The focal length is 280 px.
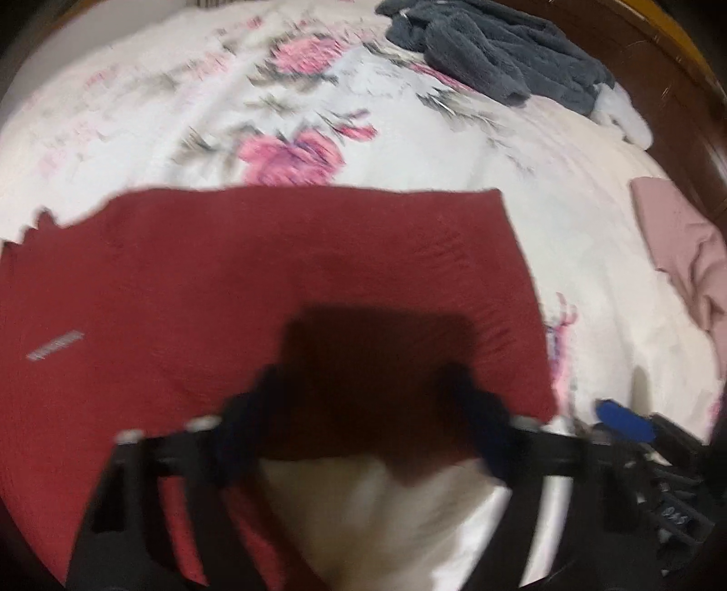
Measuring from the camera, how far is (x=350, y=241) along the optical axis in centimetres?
15.0

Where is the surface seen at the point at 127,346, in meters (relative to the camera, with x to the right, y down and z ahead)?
(-0.133, 0.026, 0.112)

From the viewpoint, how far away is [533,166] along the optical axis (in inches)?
9.41

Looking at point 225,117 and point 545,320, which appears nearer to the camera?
point 545,320

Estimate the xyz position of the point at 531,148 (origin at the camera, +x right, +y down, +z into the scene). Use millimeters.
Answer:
(198, -180, 255)

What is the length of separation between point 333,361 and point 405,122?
212mm

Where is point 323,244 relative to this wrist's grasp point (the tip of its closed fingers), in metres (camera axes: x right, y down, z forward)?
(-0.022, -0.064, 0.018)

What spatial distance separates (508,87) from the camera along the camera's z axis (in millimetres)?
269

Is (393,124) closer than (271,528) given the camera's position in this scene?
No

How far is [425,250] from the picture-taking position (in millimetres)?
153

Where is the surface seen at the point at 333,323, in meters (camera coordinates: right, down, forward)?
(-0.015, 0.011, 0.133)

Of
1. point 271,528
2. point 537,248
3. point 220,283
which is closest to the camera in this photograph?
point 271,528

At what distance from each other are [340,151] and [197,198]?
11.1 cm

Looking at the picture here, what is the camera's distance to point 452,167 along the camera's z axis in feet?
0.65

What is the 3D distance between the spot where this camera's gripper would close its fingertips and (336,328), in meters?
0.03

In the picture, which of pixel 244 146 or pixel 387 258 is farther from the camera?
pixel 244 146

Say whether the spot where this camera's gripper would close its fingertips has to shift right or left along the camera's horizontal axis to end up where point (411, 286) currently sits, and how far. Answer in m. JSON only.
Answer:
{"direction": "right", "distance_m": 0.024}

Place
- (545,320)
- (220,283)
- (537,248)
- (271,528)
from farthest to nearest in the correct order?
(537,248) → (545,320) → (220,283) → (271,528)

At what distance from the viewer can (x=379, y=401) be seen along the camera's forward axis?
0.11m

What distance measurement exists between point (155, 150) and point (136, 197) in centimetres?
8.1

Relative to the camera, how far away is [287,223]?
0.15 meters

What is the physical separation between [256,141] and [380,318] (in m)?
0.18

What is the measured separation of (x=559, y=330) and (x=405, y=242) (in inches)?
5.03

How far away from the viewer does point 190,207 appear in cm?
15.4

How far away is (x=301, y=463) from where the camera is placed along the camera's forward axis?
110 mm

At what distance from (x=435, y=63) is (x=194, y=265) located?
0.46m

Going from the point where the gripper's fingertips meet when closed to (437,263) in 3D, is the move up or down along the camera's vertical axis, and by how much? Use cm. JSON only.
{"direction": "up", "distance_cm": 5.4}
